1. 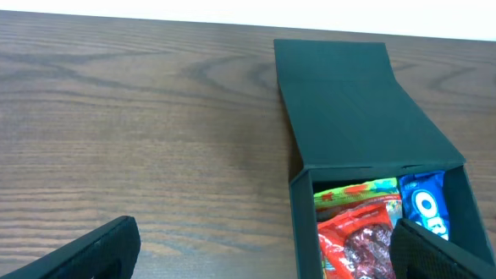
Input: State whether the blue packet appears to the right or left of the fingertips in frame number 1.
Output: right
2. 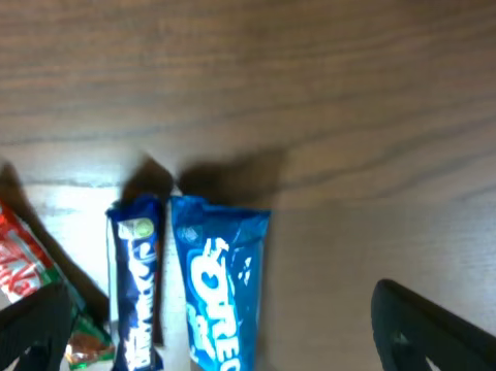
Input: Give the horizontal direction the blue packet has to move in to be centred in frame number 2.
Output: right
